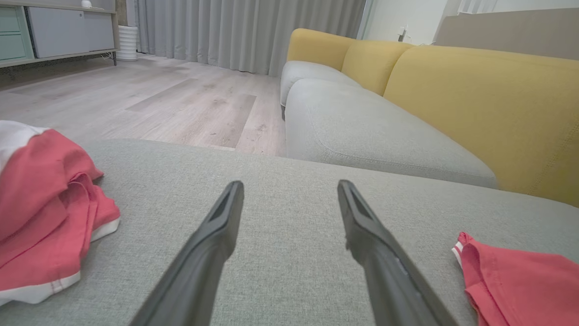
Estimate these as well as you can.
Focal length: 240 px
### Please report the distance between the lens and the cloth at 28,202.
0.5 ft

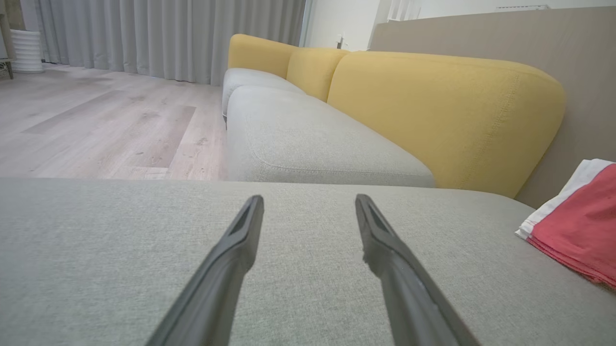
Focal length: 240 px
### Please report the distance between the lens and the point at 118,284.
0.5 ft

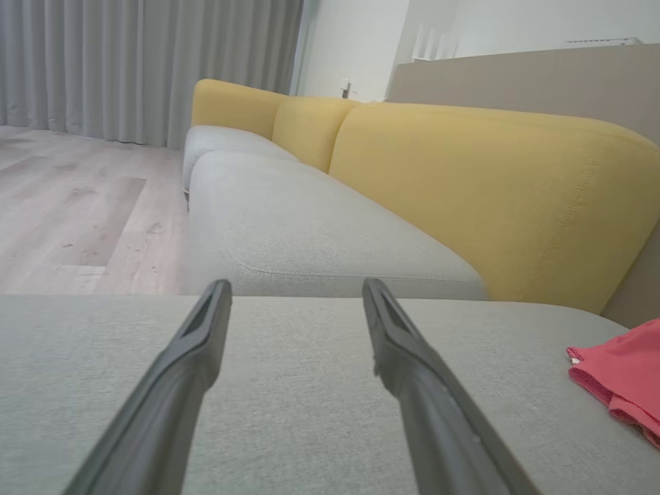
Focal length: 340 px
### Please report the distance between the lens and the point at 113,328.
0.8 ft

